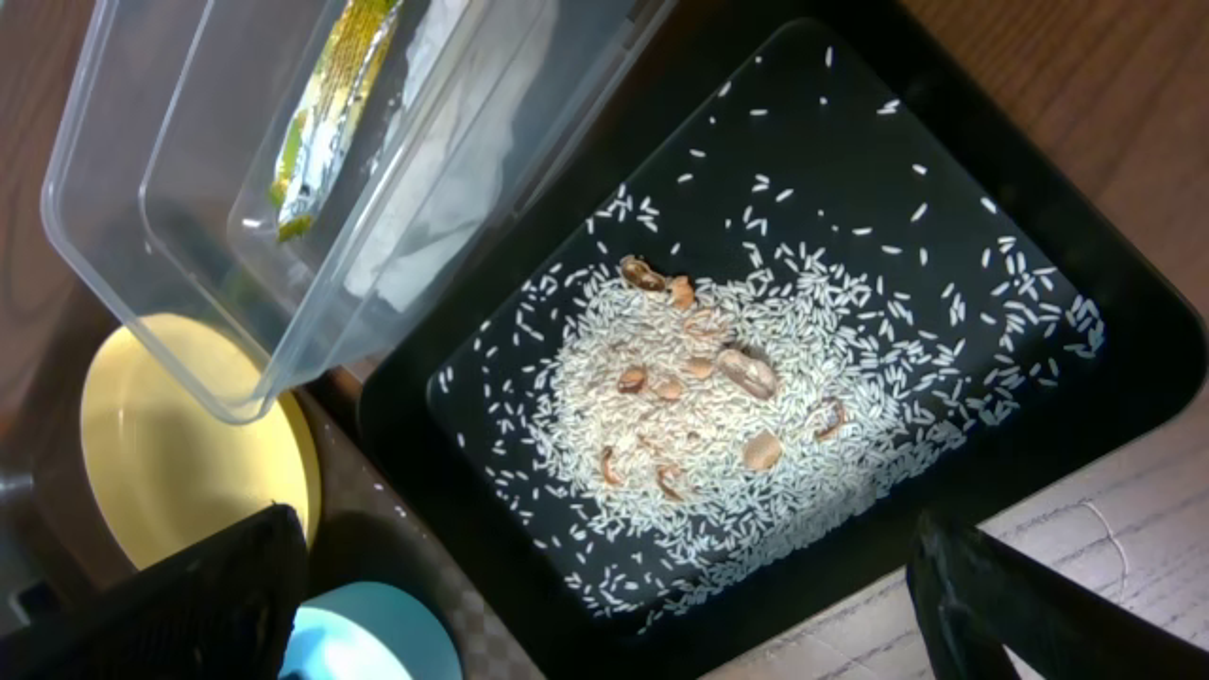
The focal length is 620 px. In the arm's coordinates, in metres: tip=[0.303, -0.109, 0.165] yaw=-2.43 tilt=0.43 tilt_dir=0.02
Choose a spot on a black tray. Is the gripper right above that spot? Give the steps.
Black tray: at (1130, 388)
Spot straight below the gripper: (740, 360)
Error right in the picture ≈ 0.129 m
Error up in the picture ≈ 0.001 m
Picture right, in the arm's axes = (cos(yaw), sin(yaw)) = (cos(-2.43), sin(-2.43)) = (-0.757, -0.653)
Picture up, in the arm's axes = (-sin(yaw), cos(yaw)) = (0.653, -0.757)
Move = error right × picture right + error up × picture up = 0.129 × (-0.757, -0.653) + 0.001 × (0.653, -0.757) = (-0.097, -0.085) m
New position = tip + move = (0.303, -0.109) + (-0.097, -0.085) = (0.206, -0.194) m
Distance to move = √((-0.097)² + (-0.085)²) = 0.129 m
Lined up (within 0.02 m)? 0.129 ≥ 0.02, so no
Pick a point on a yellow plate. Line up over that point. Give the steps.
Yellow plate: at (186, 471)
Spot straight below the gripper: (740, 360)
Error right in the picture ≈ -0.334 m
Error up in the picture ≈ -0.093 m
Picture right, in the arm's axes = (cos(yaw), sin(yaw)) = (cos(-2.43), sin(-2.43)) = (-0.757, -0.653)
Picture up, in the arm's axes = (-sin(yaw), cos(yaw)) = (0.653, -0.757)
Move = error right × picture right + error up × picture up = -0.334 × (-0.757, -0.653) + (-0.093) × (0.653, -0.757) = (0.192, 0.289) m
New position = tip + move = (0.303, -0.109) + (0.192, 0.289) = (0.495, 0.180) m
Distance to move = √(0.192² + 0.289²) = 0.347 m
Already lined up (within 0.02 m)? 0.347 ≥ 0.02, so no
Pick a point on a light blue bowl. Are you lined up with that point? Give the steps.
Light blue bowl: at (367, 631)
Spot straight below the gripper: (740, 360)
Error right in the picture ≈ -0.166 m
Error up in the picture ≈ -0.138 m
Picture right, in the arm's axes = (cos(yaw), sin(yaw)) = (cos(-2.43), sin(-2.43)) = (-0.757, -0.653)
Picture up, in the arm's axes = (-sin(yaw), cos(yaw)) = (0.653, -0.757)
Move = error right × picture right + error up × picture up = -0.166 × (-0.757, -0.653) + (-0.138) × (0.653, -0.757) = (0.036, 0.213) m
New position = tip + move = (0.303, -0.109) + (0.036, 0.213) = (0.339, 0.104) m
Distance to move = √(0.036² + 0.213²) = 0.216 m
Lined up (within 0.02 m)? 0.216 ≥ 0.02, so no
